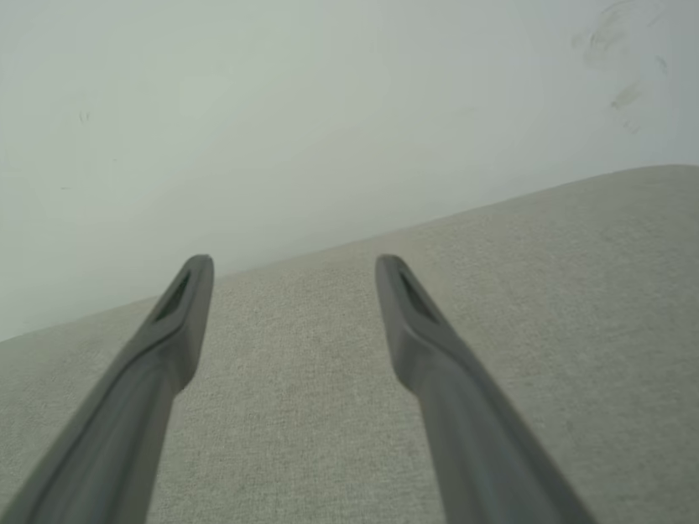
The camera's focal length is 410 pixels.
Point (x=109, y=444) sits 6 cm from the camera.
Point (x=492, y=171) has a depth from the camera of 63 cm.
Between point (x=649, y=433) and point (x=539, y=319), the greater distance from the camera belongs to point (x=539, y=319).
